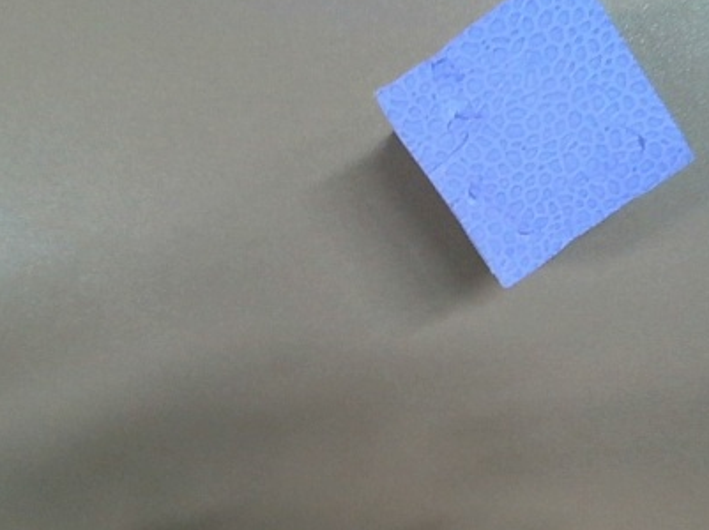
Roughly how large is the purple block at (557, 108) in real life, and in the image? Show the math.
Real size ≈ 5.5 cm
Opposite edges: (438, 190), (632, 57)
Size in pixels = √((632 - 438)² + (190 - 57)²) = 235 px
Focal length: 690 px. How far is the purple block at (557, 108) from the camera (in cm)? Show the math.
Depth = focal length × real size / size in pixels = 690 × 5.5 / 235 = 16.1 cm
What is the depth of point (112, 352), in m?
0.247
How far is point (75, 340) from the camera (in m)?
0.247
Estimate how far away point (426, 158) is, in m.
0.167
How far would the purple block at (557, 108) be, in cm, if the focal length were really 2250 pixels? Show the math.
Depth = focal length × real size / size in pixels = 2250 × 5.5 / 235 = 52.7 cm
